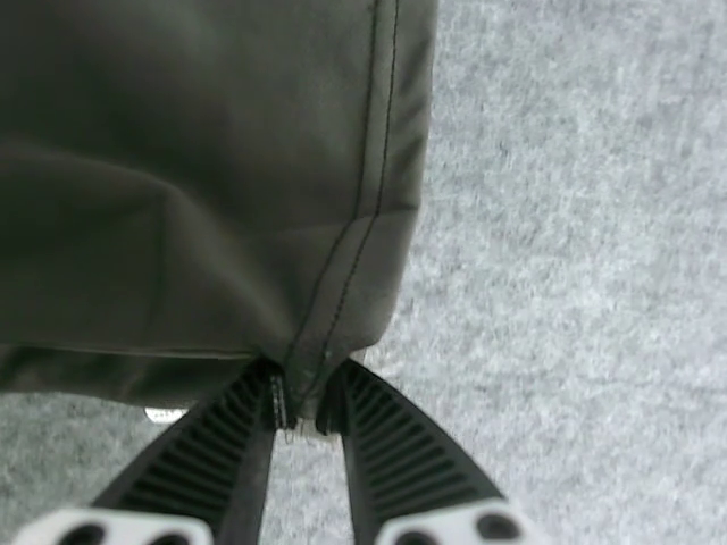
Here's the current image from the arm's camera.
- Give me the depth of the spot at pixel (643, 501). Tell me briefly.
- 20.4cm or so.
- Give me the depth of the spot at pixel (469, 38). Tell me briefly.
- 17.3cm or so.
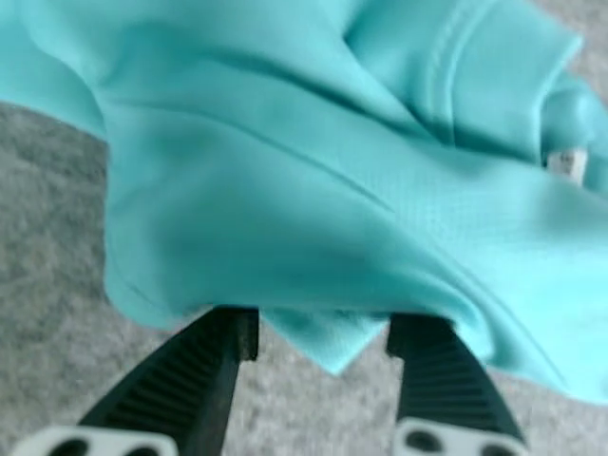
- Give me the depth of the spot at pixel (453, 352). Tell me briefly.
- 9.8cm or so.
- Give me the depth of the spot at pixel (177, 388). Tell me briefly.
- 8.9cm or so.
